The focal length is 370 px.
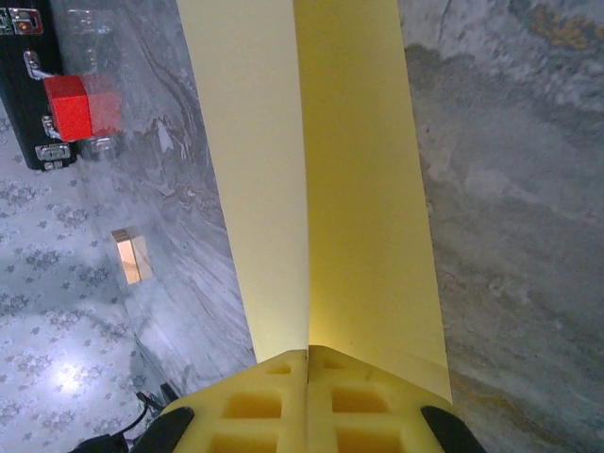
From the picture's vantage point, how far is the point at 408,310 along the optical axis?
0.304ft

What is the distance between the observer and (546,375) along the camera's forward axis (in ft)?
0.23

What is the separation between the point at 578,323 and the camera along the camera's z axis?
62 mm

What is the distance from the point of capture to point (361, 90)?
8.3cm

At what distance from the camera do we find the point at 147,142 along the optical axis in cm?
23.5

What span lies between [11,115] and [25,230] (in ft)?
0.86

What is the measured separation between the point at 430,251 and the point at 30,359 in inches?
30.56

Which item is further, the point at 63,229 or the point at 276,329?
the point at 63,229

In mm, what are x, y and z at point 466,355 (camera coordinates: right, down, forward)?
(37, 29, 83)

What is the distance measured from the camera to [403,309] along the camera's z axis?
94 millimetres

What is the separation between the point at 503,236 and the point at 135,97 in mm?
230

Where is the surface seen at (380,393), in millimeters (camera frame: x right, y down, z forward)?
(15, 32, 70)

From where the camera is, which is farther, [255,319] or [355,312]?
[255,319]

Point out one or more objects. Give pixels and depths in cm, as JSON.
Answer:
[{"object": "red block", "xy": [70, 104], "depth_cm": 35.3}]

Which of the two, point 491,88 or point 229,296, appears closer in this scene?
point 491,88

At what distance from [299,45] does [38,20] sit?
412mm

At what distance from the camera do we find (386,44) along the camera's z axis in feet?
0.25

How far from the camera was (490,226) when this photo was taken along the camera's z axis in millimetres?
70
